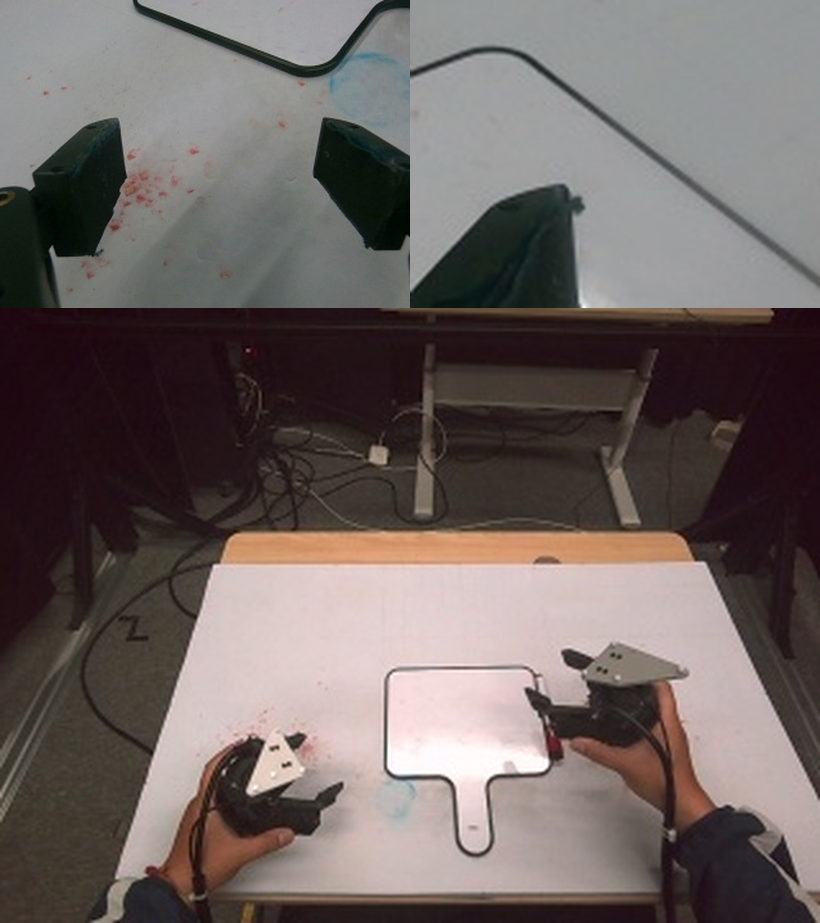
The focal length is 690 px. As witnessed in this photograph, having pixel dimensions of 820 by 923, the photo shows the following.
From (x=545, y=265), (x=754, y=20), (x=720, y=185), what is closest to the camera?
(x=545, y=265)

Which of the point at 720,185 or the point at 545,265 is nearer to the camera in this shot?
the point at 545,265

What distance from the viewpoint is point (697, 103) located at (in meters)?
0.287

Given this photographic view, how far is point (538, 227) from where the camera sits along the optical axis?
0.089 metres

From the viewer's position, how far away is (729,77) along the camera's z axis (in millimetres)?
301

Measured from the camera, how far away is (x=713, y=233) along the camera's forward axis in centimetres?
23.1

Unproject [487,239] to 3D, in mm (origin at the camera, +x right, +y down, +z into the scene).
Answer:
(-15, 10, 86)

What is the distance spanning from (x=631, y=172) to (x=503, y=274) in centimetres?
17.4

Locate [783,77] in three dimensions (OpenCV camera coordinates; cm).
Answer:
(7.5, -3.4, 30.3)

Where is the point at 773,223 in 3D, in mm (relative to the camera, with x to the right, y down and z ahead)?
(56, 25, 238)

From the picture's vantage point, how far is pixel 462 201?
23.6 cm

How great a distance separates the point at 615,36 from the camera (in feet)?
1.043

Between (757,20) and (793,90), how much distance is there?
0.181 feet

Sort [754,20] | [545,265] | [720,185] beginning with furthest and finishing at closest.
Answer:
[754,20] → [720,185] → [545,265]

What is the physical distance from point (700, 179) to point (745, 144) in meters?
0.028

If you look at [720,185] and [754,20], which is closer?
[720,185]

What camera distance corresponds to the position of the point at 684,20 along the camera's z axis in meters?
0.332

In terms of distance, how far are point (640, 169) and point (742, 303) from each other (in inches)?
2.59

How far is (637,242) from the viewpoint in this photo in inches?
8.90

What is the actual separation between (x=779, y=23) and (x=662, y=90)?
84 millimetres

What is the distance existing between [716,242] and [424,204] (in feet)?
0.312

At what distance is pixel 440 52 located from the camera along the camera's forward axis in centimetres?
30.1
